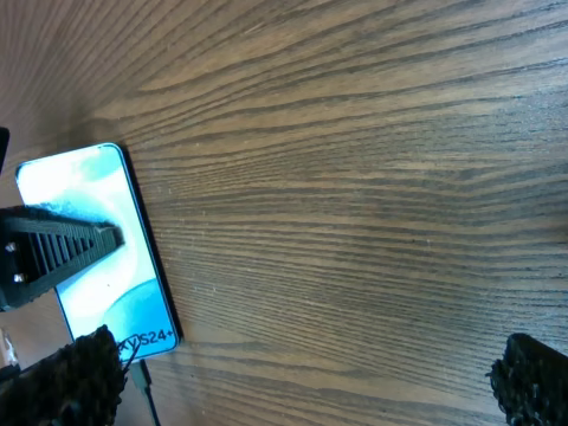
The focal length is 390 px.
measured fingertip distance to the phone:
25.9 cm
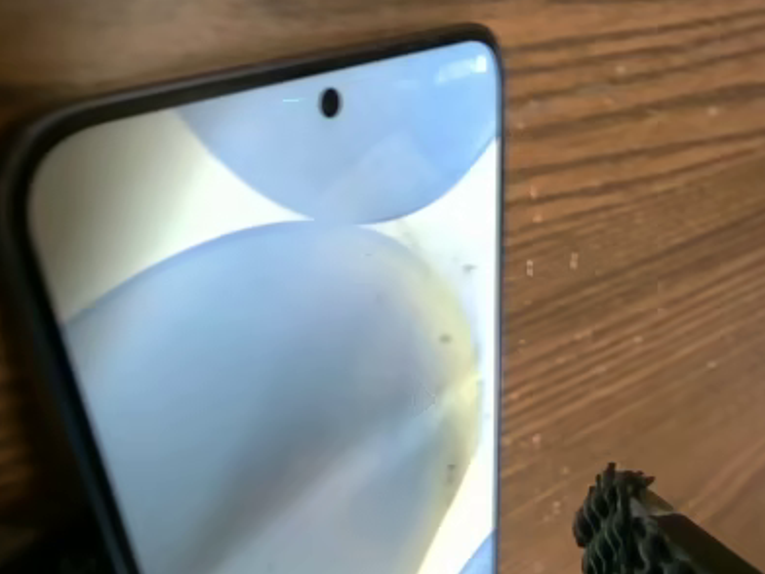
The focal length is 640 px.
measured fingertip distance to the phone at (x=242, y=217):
4.6 cm
